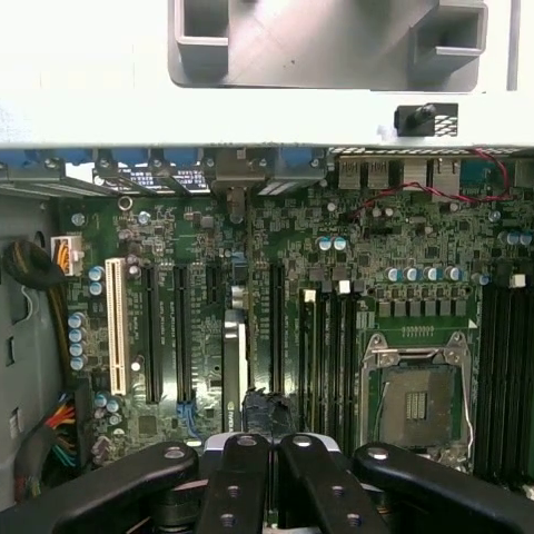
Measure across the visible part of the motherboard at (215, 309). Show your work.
Physical size ≈ 27.6 cm
Endpoints: (69, 307), (485, 313)
Apparent size = √((485 - 69)² + (313 - 307)²) = 416 px
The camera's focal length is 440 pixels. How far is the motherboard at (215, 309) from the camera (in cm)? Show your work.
Depth = focal length × physical size / apparent size = 440 × 27.6 / 416 = 29.2 cm
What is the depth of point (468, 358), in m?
0.30
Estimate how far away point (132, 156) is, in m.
0.16
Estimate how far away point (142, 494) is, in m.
0.09
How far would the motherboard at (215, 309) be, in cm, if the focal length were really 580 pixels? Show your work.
Depth = focal length × physical size / apparent size = 580 × 27.6 / 416 = 38.5 cm
